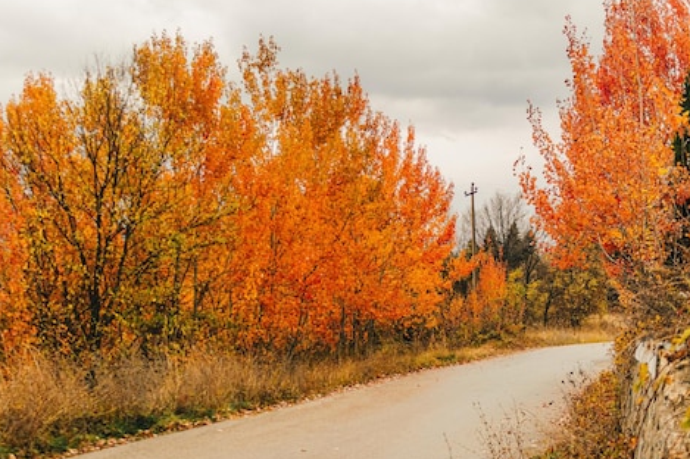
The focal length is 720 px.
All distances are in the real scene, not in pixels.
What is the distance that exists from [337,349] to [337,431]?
1234cm

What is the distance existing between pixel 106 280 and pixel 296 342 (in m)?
7.39

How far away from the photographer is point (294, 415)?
45.5 ft

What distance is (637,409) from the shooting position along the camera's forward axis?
631 cm

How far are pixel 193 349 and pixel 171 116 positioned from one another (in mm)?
5229

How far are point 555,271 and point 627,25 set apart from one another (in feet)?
110

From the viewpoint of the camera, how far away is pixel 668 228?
1183 centimetres

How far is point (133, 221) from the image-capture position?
1374cm

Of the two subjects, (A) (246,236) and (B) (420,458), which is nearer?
(B) (420,458)

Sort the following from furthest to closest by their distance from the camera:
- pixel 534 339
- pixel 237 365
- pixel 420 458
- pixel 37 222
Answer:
pixel 534 339 > pixel 237 365 > pixel 37 222 > pixel 420 458

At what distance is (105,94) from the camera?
543 inches

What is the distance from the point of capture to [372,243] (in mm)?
21408

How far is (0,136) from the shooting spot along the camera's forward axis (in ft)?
47.7

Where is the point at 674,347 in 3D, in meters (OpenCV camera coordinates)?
(2.41, 0.87, 5.37)

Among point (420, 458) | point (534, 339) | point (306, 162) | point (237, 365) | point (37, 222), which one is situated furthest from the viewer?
point (534, 339)

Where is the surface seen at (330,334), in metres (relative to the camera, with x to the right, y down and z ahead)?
(-0.45, 3.15, 21.74)

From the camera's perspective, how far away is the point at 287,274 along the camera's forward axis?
61.4ft

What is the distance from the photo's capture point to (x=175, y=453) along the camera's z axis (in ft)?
33.2

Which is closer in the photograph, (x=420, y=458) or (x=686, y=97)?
(x=420, y=458)

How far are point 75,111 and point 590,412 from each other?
1042cm

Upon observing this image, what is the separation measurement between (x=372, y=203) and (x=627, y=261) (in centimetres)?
955

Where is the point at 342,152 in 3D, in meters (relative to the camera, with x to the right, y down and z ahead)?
(-0.09, -2.26, 21.15)

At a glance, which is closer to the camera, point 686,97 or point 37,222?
point 37,222
